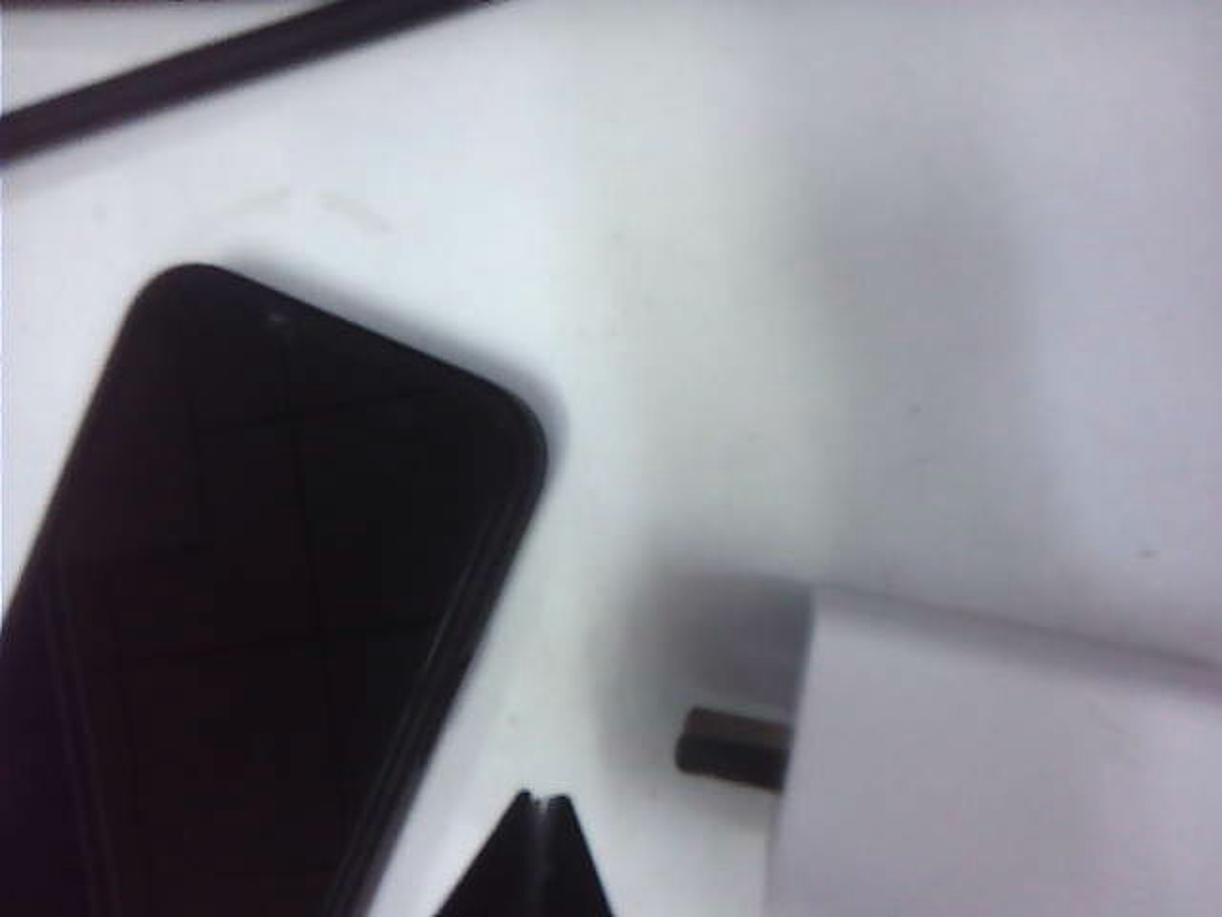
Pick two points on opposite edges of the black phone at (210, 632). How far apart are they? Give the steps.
Physical size ≈ 8.5 cm
Endpoints: (30, 558), (441, 727)
Apparent size = √((441 − 30)² + (727 − 558)²) = 444 px
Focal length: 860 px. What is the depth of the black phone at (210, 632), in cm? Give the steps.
Depth = focal length × physical size ÷ apparent size = 860 × 8.5 ÷ 444 = 16.5 cm
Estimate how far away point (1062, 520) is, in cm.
14.0
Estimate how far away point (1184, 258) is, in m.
0.138
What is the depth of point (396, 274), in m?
0.165
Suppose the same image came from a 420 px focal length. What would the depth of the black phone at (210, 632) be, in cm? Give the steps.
Depth = focal length × physical size ÷ apparent size = 420 × 8.5 ÷ 444 = 8.0 cm
